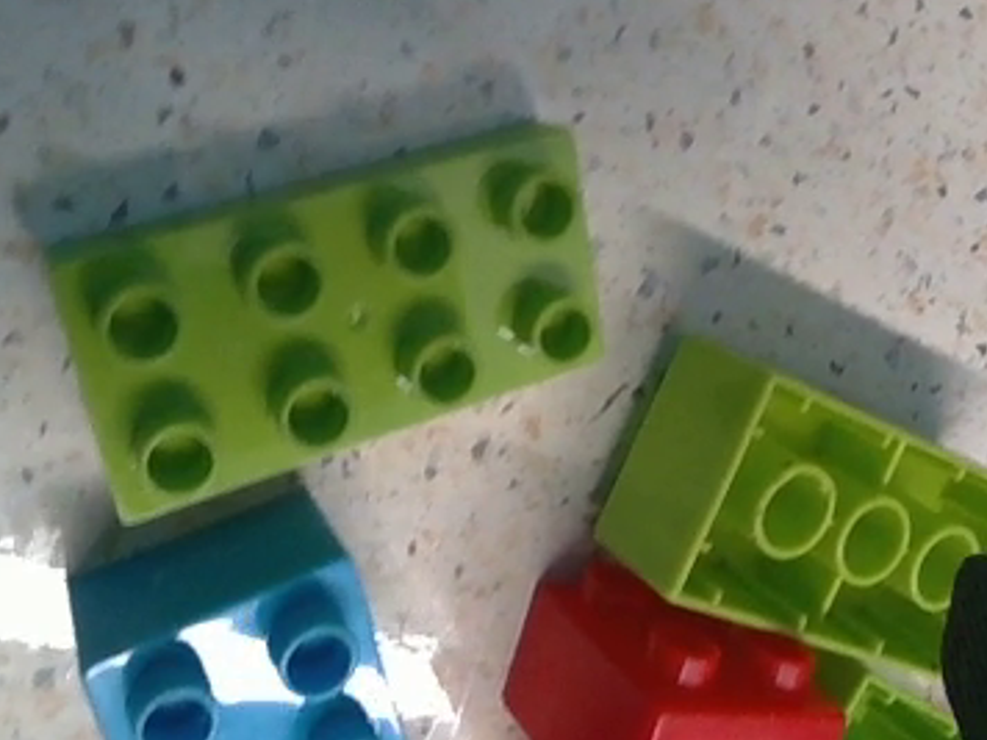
Right now, the red brick at pixel (x=686, y=727) is 2 in from the gripper tips.
To center on the light green brick at pixel (x=325, y=322), the arm must translate left.
For the fingers to line up with the overturned green brick at pixel (x=824, y=516), the hand should shift 2 in right.
Counting only the direction the gripper points, the overturned green brick at pixel (x=824, y=516) is ahead of the jaw tips by 2 in.
Relative to my fingers, the blue brick at pixel (x=270, y=708) is on my left.
